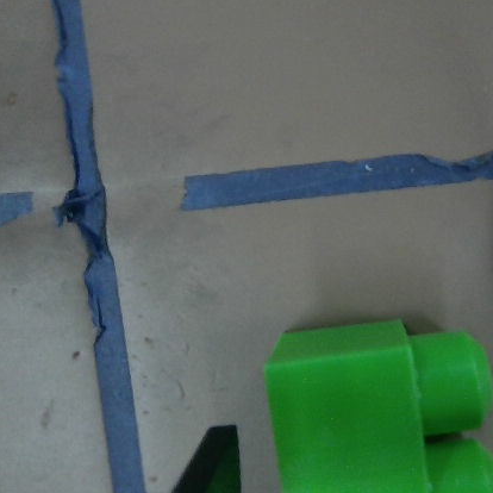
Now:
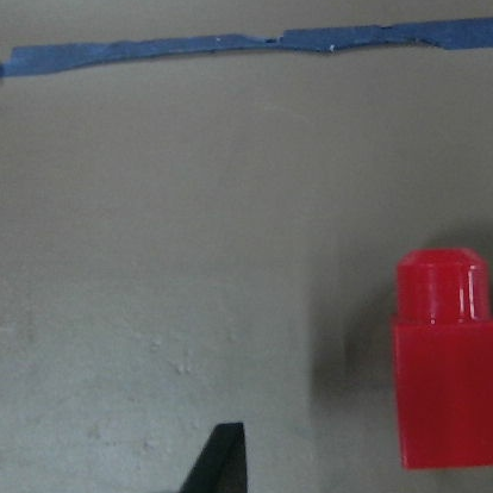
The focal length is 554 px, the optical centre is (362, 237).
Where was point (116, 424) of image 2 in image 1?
out of view
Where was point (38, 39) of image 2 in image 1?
out of view
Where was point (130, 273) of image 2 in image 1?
out of view
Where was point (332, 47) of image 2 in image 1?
out of view
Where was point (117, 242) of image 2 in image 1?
out of view
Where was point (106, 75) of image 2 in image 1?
out of view
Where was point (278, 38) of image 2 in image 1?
out of view
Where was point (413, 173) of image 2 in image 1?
out of view
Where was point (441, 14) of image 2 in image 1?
out of view
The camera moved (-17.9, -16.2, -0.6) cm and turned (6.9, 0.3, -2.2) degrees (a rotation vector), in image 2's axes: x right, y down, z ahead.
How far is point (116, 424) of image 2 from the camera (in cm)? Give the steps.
Same point in image 1: out of view, so can't triangulate
Estimated depth ≈ 17.8 cm
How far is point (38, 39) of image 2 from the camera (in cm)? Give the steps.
Same point in image 1: out of view, so can't triangulate
Estimated depth ≈ 18.4 cm
